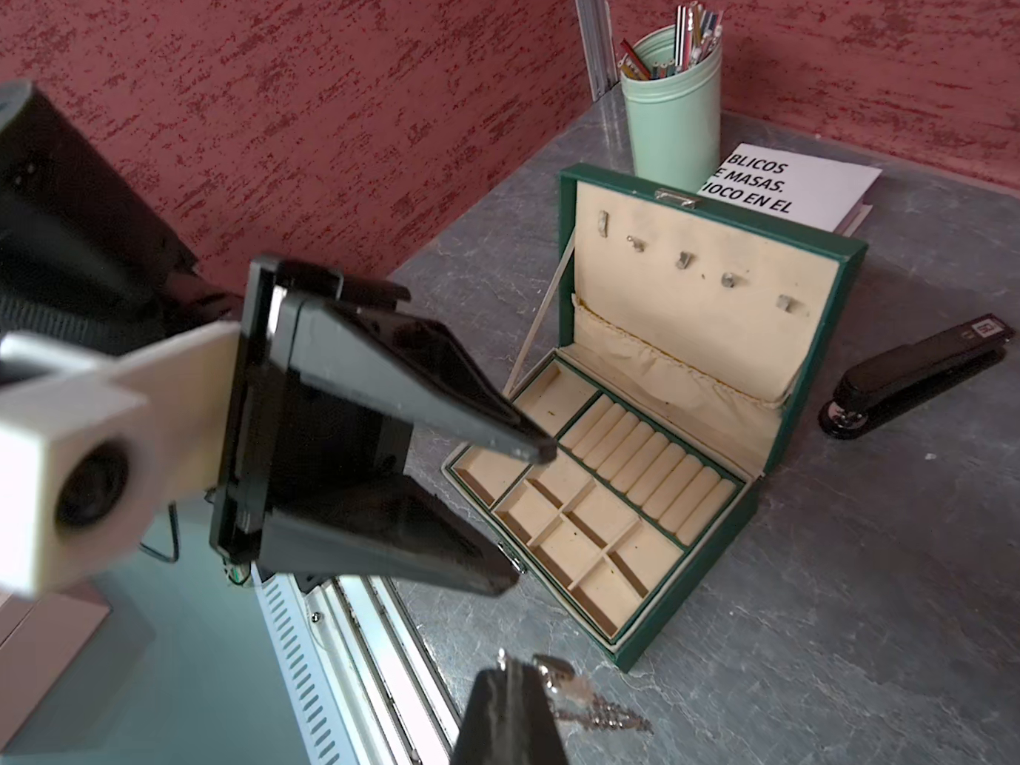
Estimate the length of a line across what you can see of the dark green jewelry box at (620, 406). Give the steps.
Physical span: about 23.1 cm
Edge pixels: (530, 370), (772, 467)
Apparent span = sqrt((772 - 530)^2 + (467 - 370)^2) = 261 px
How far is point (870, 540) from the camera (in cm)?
39.0
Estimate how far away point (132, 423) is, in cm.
10.3
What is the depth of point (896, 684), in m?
0.34
